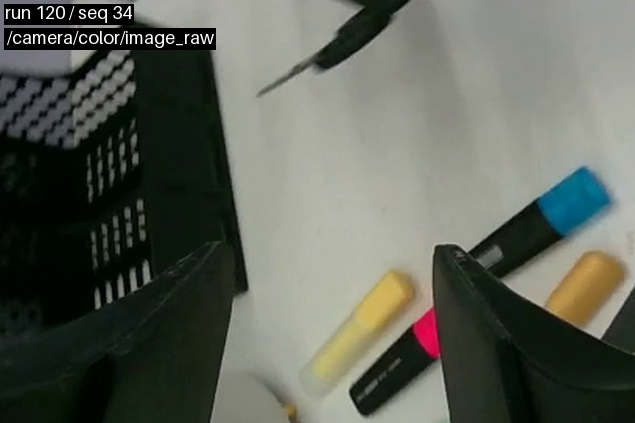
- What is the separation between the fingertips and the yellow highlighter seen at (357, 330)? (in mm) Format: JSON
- {"estimate_mm": 276}
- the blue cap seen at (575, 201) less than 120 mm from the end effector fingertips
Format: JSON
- {"estimate": false}
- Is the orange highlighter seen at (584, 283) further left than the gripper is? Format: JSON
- {"estimate": false}
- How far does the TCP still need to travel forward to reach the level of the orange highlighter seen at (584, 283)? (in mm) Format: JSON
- {"estimate_mm": 85}
